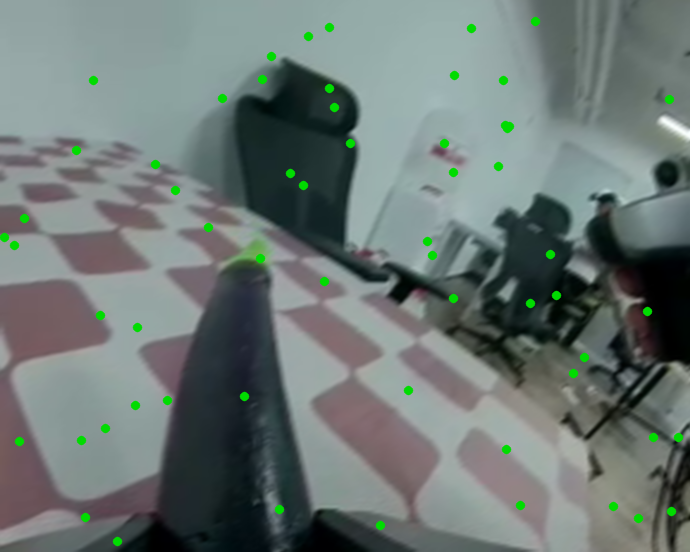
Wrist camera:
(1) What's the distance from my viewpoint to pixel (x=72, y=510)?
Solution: 0.091 meters.
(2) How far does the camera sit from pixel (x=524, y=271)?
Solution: 2.334 meters.
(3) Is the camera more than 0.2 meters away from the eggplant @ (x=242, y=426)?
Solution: No.
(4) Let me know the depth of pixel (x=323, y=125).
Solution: 1.173 meters.
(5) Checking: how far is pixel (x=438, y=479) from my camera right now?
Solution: 0.210 meters.
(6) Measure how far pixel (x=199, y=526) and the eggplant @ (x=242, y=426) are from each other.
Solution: 0.031 meters.
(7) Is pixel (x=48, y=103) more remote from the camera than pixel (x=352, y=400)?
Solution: Yes.
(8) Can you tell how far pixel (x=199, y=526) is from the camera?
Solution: 0.077 meters.
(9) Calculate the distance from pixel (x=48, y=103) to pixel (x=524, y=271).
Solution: 2.493 meters.
